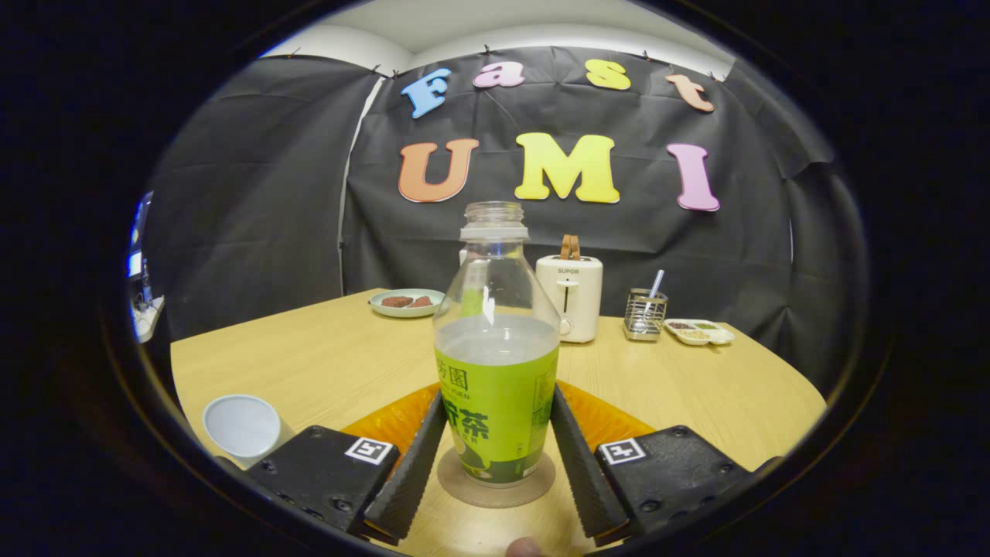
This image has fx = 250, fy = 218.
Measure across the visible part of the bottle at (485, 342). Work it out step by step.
Actual size ≈ 5.7 cm
Edge pixels: (434, 339), (557, 348)
Size in pixels = √((557 − 434)² + (348 − 339)²) = 123 px
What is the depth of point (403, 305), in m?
0.627
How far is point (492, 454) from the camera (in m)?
0.106
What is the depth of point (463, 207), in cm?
75.6
